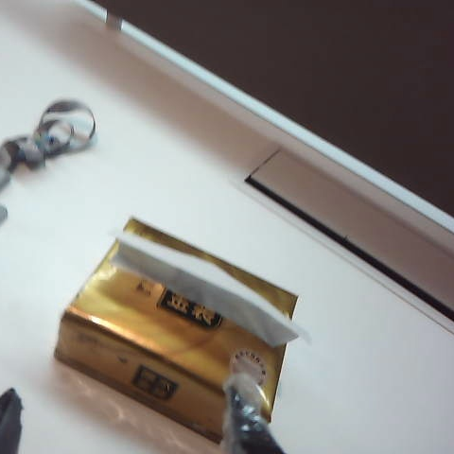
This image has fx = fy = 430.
Operator: Is 0.07 m more than the distance from the fingertips to the tissue box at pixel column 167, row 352?
Robot: No
